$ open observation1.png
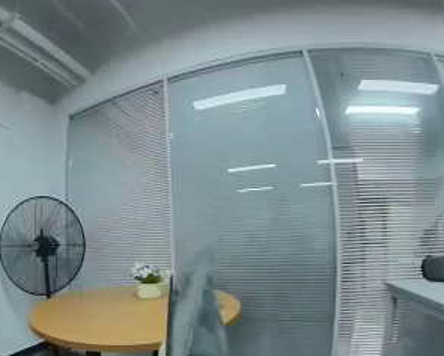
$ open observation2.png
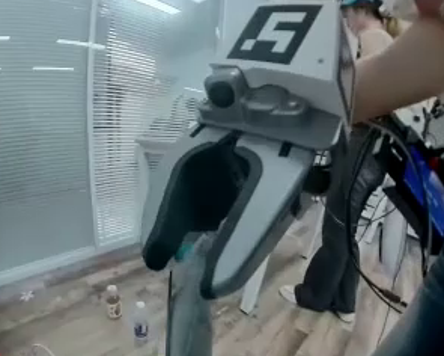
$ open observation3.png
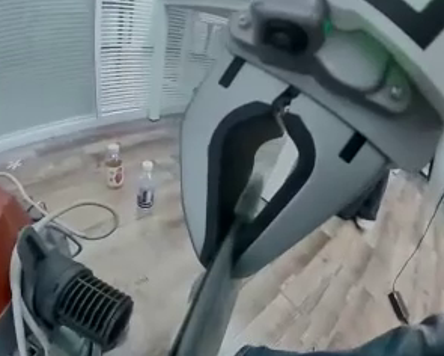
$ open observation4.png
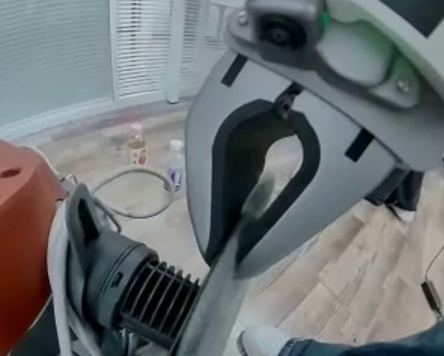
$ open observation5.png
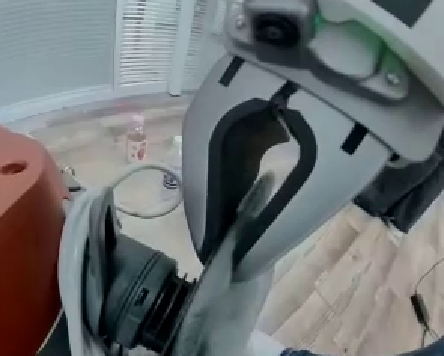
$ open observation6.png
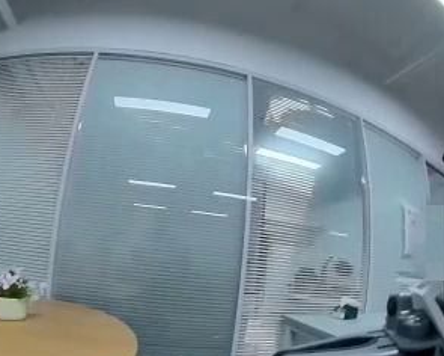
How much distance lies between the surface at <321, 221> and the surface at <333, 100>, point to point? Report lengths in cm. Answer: 110 centimetres
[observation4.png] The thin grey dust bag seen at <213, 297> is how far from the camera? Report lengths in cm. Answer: 10 centimetres
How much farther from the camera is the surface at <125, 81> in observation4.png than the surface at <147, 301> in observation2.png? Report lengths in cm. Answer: 24 centimetres
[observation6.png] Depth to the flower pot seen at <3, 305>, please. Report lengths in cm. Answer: 43 centimetres
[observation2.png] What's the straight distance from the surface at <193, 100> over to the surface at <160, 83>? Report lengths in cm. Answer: 33 centimetres
